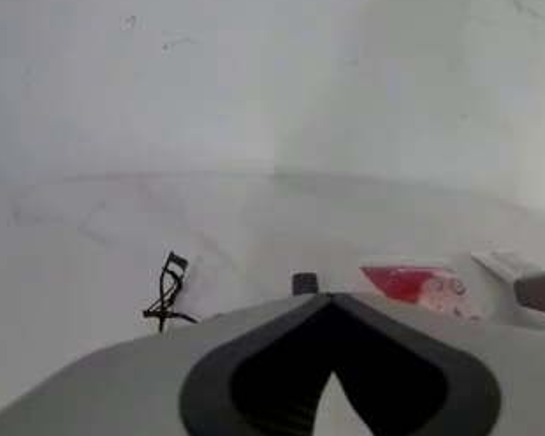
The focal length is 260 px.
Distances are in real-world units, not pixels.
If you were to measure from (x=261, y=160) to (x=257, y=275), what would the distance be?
0.641 feet

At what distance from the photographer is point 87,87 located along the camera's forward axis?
333 millimetres

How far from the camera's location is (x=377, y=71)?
302 millimetres

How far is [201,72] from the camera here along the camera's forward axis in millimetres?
319

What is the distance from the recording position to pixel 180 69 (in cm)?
31.7

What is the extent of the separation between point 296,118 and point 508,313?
0.338 m

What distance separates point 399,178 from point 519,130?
238mm

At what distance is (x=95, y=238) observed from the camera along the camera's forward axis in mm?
258

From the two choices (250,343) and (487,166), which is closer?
(250,343)

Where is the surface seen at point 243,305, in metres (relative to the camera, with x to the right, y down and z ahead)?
(-0.023, 0.069, 0.211)

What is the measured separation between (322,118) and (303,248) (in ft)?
0.620

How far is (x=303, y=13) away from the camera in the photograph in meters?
0.269

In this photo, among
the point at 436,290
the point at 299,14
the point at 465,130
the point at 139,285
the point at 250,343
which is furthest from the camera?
the point at 465,130

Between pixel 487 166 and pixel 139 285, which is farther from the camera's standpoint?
pixel 487 166

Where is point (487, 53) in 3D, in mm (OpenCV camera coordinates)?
(316, -234, 262)

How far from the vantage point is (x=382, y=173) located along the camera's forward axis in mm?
378

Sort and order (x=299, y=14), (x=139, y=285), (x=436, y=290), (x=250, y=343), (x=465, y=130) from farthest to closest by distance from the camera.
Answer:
(x=465, y=130), (x=299, y=14), (x=139, y=285), (x=436, y=290), (x=250, y=343)

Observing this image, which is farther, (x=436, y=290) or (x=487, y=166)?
(x=487, y=166)

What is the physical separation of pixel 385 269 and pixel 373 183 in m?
0.215

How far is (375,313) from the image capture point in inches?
3.46

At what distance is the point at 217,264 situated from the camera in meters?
0.244

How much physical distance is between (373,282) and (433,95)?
293 millimetres

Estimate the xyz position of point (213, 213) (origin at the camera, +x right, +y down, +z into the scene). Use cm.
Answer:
(-6.8, -0.4, 30.7)
